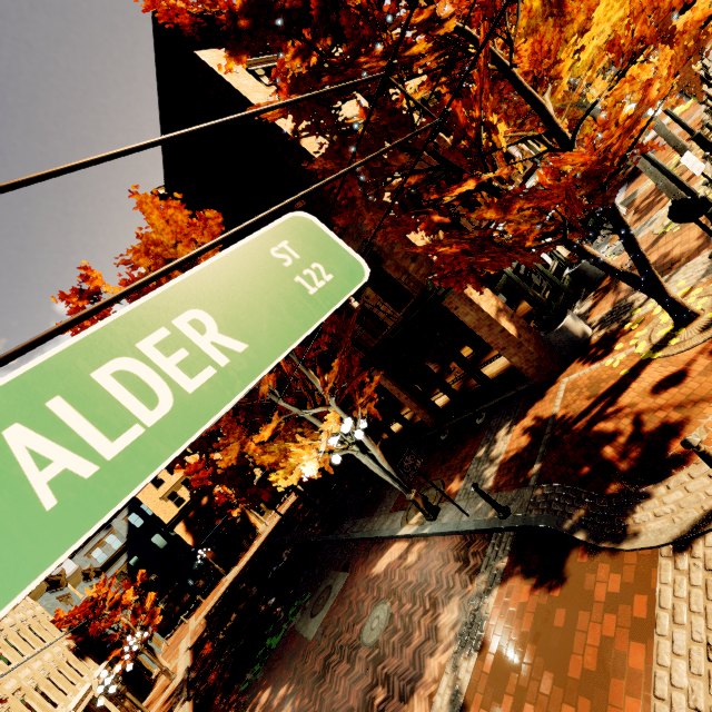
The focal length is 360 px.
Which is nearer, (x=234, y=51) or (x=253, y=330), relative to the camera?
(x=253, y=330)

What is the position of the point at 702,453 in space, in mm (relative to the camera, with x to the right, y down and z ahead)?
(3924, 1102, 4031)

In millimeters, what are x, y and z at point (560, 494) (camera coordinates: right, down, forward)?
(3580, 2429, 6242)

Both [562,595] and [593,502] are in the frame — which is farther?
[593,502]

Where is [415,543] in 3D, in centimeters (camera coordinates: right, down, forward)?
(158, 498, 946)

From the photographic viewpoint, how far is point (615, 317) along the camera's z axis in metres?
9.05

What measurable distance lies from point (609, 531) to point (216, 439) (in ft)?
51.5

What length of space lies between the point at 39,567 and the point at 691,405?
7.52m

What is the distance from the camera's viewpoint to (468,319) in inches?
391

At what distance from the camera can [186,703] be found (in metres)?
15.5

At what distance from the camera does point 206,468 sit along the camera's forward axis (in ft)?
121

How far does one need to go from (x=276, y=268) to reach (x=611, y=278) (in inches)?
504

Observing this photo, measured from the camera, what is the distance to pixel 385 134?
6184 mm

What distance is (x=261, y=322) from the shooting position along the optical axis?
4.44 feet

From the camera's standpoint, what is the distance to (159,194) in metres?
13.5

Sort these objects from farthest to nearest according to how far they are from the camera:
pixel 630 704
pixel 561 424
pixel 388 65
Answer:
pixel 561 424 → pixel 630 704 → pixel 388 65

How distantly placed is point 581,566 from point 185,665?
25.8m

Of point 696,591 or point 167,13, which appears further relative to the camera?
point 167,13

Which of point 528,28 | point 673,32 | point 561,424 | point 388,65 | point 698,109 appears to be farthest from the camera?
point 698,109

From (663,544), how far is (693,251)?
7.43 m

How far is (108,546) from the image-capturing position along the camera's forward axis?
43.1m

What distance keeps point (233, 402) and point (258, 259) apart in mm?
630

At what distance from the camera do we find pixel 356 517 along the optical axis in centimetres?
1473
